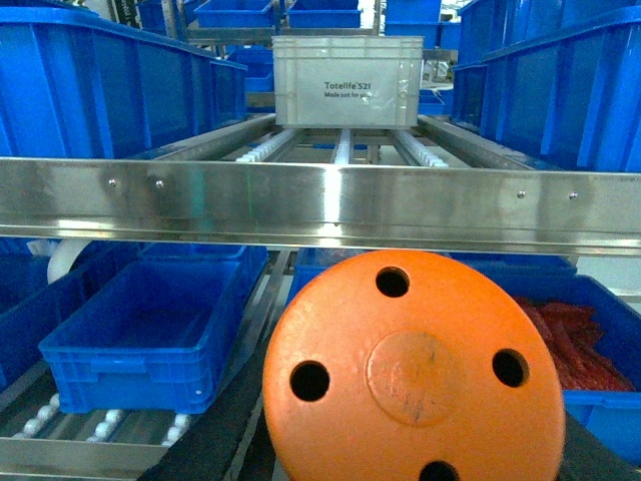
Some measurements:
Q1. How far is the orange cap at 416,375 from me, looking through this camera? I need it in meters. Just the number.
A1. 0.067

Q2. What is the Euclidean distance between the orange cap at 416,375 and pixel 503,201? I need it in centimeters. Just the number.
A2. 43.0

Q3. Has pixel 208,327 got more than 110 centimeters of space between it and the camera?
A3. No.

